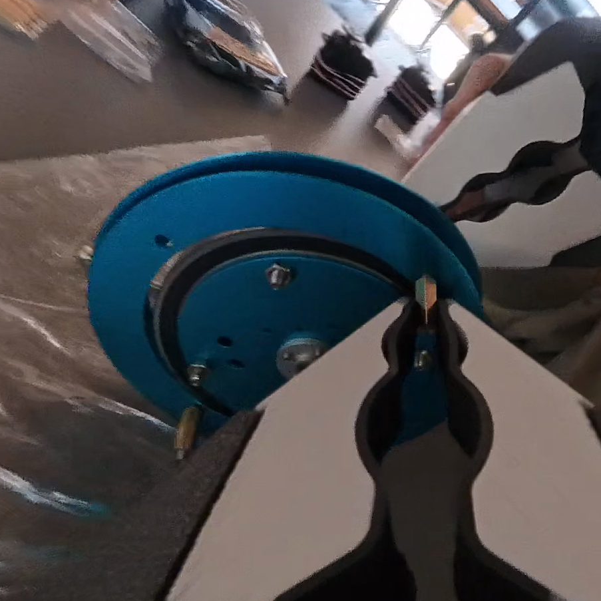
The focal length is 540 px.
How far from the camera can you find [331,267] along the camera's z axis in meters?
0.148

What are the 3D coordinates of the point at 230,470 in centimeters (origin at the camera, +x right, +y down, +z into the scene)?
(-1.0, 2.6, 8.5)

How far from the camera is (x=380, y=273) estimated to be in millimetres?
149

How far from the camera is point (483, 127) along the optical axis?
0.170m

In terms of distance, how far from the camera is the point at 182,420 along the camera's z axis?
0.639 feet

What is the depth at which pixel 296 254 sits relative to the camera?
0.485 ft

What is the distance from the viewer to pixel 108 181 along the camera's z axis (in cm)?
27.1

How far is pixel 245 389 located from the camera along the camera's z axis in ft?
0.604

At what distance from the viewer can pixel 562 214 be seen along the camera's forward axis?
0.580 ft

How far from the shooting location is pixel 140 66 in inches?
13.32
